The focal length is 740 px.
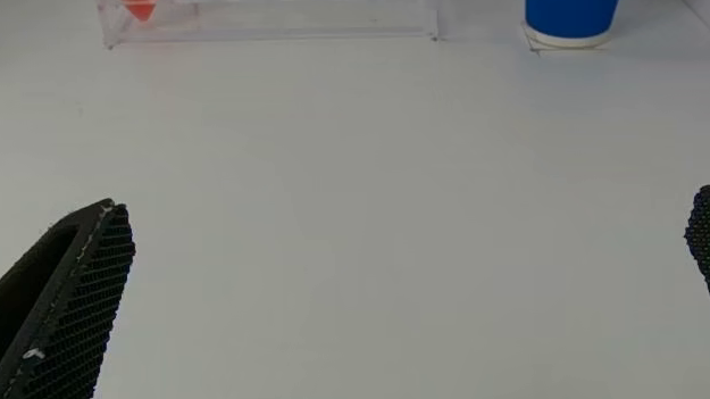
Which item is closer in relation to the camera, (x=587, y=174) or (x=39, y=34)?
(x=587, y=174)

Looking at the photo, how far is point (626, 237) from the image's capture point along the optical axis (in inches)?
13.62

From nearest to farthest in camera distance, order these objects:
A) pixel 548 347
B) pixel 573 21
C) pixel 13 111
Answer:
pixel 548 347 → pixel 13 111 → pixel 573 21

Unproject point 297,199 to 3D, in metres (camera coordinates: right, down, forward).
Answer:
(-0.029, 0.001, 0.374)

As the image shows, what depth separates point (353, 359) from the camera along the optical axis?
0.936ft

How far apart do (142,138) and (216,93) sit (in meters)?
0.06

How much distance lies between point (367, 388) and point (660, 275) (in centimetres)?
14.4

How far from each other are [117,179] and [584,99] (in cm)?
27.7

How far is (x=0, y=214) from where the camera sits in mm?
368

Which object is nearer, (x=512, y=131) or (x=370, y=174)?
(x=370, y=174)

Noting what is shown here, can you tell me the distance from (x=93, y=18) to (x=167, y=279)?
1.068ft

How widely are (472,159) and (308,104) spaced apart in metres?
0.11

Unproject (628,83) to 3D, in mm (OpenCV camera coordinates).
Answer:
(173, -72, 471)

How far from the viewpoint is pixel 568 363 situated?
28.2 cm

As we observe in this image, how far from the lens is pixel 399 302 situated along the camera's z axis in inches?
12.27

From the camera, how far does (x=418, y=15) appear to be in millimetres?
549

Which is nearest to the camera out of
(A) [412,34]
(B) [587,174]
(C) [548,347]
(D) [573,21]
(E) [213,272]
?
(C) [548,347]

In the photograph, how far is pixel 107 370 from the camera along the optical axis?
0.28 metres

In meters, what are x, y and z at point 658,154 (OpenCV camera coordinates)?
(0.165, -0.024, 0.404)

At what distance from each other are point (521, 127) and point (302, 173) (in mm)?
131

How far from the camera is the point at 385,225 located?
1.166 feet

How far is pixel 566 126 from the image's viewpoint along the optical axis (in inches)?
16.84
